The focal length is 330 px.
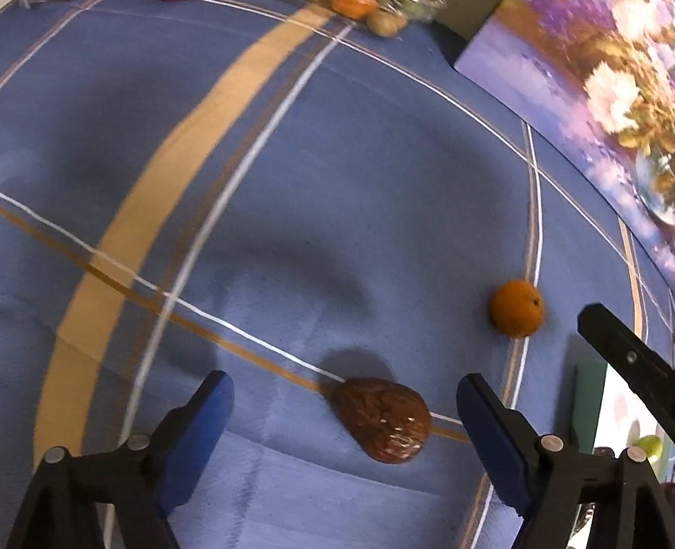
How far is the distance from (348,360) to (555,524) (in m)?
0.11

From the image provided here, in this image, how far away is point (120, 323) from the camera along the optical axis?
11.7 centimetres

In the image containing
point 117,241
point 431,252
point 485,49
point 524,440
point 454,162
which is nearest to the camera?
point 524,440

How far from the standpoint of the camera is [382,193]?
0.581ft

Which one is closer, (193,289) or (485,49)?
(193,289)

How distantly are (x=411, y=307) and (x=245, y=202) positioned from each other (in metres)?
0.10

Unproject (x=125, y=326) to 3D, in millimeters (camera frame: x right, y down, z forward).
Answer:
(-90, 21, 117)

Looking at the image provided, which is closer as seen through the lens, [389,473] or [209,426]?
[209,426]

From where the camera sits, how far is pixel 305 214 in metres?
0.16

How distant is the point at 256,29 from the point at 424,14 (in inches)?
5.65

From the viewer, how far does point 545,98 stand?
242 mm

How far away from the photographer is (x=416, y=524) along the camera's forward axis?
0.13 metres

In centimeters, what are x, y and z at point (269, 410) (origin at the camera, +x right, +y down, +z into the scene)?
(-2.9, 5.7, 12.9)

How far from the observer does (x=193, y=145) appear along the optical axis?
148 mm

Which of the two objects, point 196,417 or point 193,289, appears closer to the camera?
point 196,417

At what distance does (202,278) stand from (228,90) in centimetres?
11.5

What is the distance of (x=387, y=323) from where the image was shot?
15.8cm

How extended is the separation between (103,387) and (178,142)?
0.402 ft

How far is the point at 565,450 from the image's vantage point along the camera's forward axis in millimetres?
60

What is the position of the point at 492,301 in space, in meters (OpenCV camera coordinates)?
(0.092, 0.016, 0.179)

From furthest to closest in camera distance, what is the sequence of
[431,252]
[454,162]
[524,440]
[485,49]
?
1. [485,49]
2. [454,162]
3. [431,252]
4. [524,440]

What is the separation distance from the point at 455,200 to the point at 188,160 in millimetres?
157

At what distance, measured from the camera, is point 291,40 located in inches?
7.60
